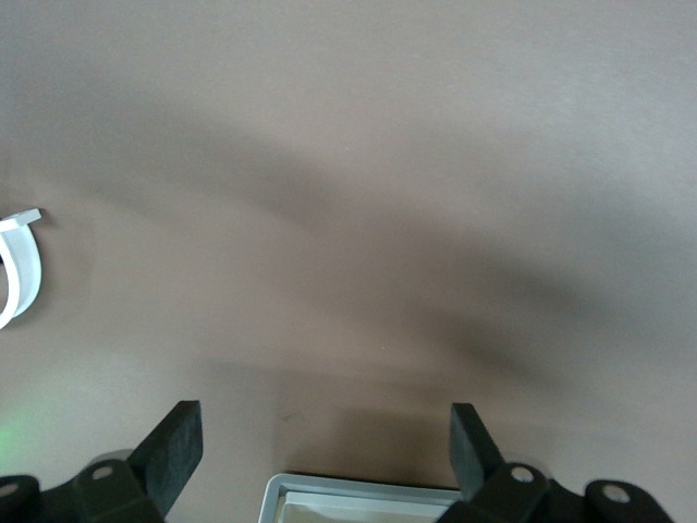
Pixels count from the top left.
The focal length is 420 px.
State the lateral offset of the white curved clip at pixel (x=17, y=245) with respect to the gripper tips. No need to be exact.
10 inches to the left, approximately.
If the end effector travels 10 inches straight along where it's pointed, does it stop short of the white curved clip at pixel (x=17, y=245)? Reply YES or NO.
NO
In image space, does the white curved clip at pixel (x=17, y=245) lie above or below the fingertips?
In the photo, the white curved clip at pixel (x=17, y=245) is above the fingertips.
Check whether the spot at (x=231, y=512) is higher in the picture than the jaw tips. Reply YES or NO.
NO.
